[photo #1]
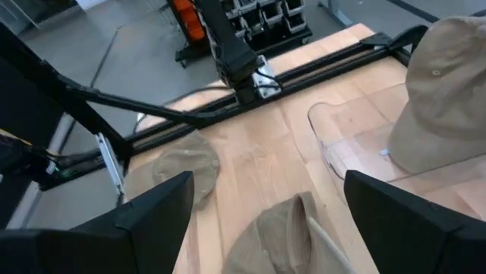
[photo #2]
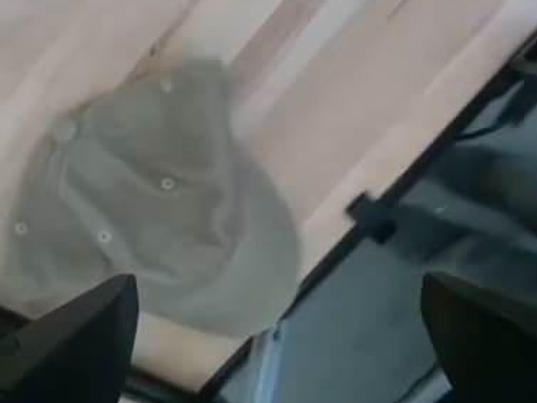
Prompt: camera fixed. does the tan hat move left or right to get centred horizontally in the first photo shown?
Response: left

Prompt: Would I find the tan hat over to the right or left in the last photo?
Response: left

